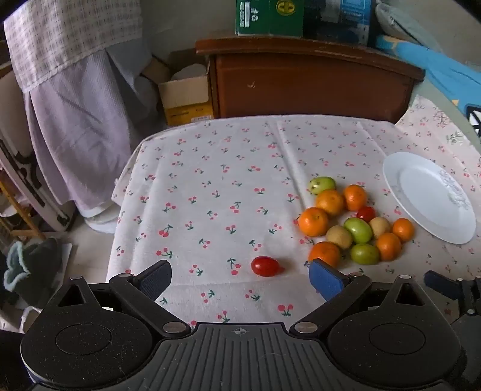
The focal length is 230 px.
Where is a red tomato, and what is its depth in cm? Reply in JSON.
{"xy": [264, 266], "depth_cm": 20.2}
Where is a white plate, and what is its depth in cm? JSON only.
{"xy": [428, 193], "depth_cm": 27.4}
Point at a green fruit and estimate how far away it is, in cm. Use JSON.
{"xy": [361, 231], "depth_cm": 21.4}
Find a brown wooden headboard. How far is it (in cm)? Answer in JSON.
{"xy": [258, 75], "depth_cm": 35.9}
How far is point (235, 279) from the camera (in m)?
0.21
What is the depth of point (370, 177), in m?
0.30
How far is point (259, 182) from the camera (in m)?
0.30
